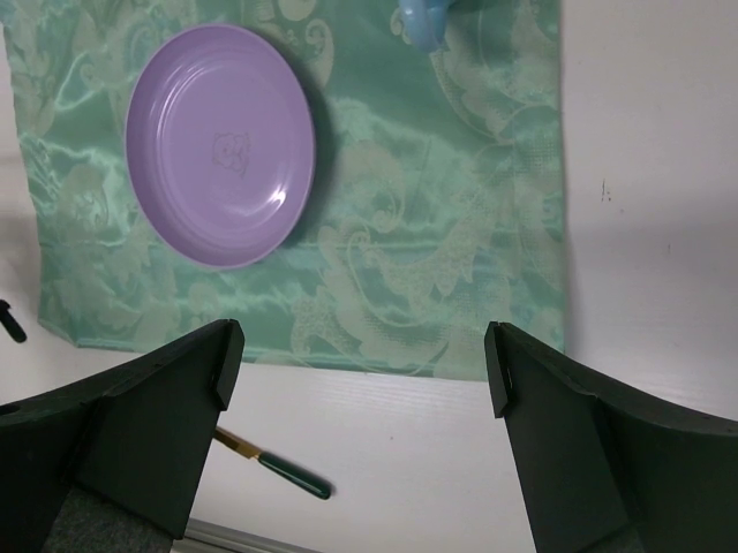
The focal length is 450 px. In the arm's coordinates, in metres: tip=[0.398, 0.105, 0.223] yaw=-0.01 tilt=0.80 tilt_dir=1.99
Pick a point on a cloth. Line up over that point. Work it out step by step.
Cloth: pixel (427, 239)
Going straight down, the gripper lands at: (479, 261)
Gap right in the picture ≈ -0.040 m
Gap up in the picture ≈ 0.015 m
Picture right, in the arm's axes = (cos(yaw), sin(yaw)) = (cos(-0.01), sin(-0.01)) = (1.000, -0.010)
Picture up, in the arm's axes = (-sin(yaw), cos(yaw)) = (0.010, 1.000)
Move = gap right × picture right + gap up × picture up = -0.040 × (1.000, -0.010) + 0.015 × (0.010, 1.000) = (-0.040, 0.015) m
New position = tip + move = (0.398, 0.105) + (-0.040, 0.015) = (0.358, 0.120) m
Length of the move = √((-0.040)² + 0.015²) = 0.043 m
Already lined up (within 0.02 m)? 0.043 ≥ 0.02, so no
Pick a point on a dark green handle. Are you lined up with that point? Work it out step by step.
Dark green handle: pixel (311, 483)
Going straight down, the gripper lands at: (479, 261)
Gap right in the picture ≈ -0.151 m
Gap up in the picture ≈ -0.222 m
Picture right, in the arm's axes = (cos(yaw), sin(yaw)) = (cos(-0.01), sin(-0.01)) = (1.000, -0.010)
Picture up, in the arm's axes = (-sin(yaw), cos(yaw)) = (0.010, 1.000)
Move = gap right × picture right + gap up × picture up = -0.151 × (1.000, -0.010) + (-0.222) × (0.010, 1.000) = (-0.153, -0.220) m
New position = tip + move = (0.398, 0.105) + (-0.153, -0.220) = (0.245, -0.115) m
Length of the move = √((-0.153)² + (-0.220)²) = 0.268 m
Lined up (within 0.02 m)? 0.268 ≥ 0.02, so no
